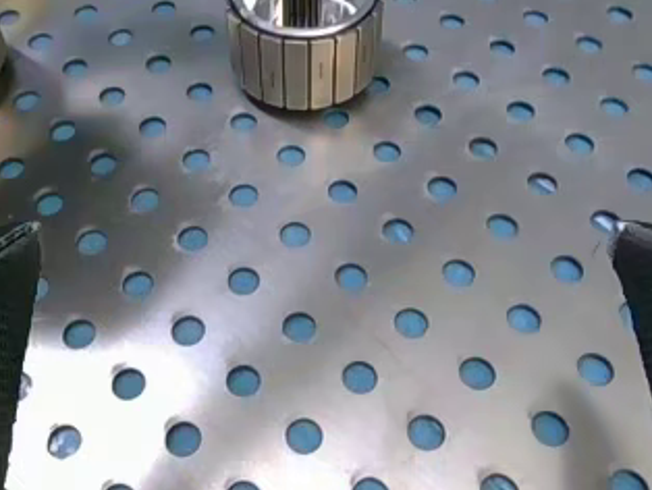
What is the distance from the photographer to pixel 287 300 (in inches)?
6.45

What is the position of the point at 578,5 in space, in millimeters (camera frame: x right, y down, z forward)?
(65, -62, 216)

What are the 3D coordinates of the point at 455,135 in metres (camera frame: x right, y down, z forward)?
(0.029, -0.025, 0.190)

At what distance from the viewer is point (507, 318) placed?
0.16 metres

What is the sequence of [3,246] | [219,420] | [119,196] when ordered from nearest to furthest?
1. [3,246]
2. [219,420]
3. [119,196]

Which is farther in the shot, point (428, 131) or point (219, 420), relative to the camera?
point (428, 131)

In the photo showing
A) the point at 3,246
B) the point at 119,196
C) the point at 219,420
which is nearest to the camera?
the point at 3,246

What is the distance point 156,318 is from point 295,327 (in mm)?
27

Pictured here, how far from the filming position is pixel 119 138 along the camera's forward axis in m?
0.19

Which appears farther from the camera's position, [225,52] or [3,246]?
[225,52]

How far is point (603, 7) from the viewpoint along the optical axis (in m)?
0.21

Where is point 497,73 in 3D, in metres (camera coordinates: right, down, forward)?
(0.041, -0.042, 0.201)

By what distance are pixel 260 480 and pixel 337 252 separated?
0.161ft

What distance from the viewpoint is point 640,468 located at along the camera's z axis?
14.8 centimetres

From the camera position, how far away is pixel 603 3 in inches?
8.50

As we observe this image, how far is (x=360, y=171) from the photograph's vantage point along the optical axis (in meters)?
0.18

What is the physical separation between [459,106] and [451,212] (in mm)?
32

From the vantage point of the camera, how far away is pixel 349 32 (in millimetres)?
173

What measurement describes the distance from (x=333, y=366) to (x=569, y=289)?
4.9 centimetres

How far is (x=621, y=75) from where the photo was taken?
0.20 meters

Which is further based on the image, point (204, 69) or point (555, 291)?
point (204, 69)

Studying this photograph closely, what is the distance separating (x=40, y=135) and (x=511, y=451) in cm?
12.3
